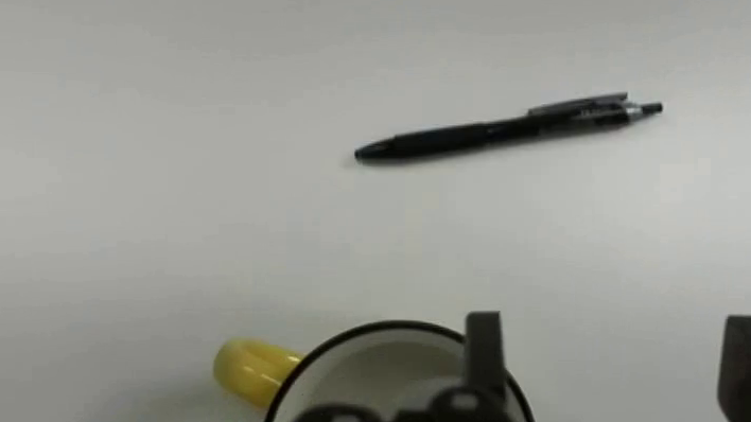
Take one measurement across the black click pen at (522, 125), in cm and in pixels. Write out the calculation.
Actual span ≈ 14.0 cm
Edges: (355, 153), (660, 103)
Span in the image = sqrt((660 - 355)^2 + (153 - 103)^2) = 309 px
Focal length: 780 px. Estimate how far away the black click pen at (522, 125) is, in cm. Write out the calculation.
Distance = focal length * actual span / span in the image = 780 * 14.0 / 309 = 35.3 cm
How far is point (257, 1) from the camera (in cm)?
34.9
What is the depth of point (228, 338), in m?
0.347
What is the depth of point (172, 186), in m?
0.347
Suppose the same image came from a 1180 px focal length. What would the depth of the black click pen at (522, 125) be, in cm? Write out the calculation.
Distance = focal length * actual span / span in the image = 1180 * 14.0 / 309 = 53.5 cm
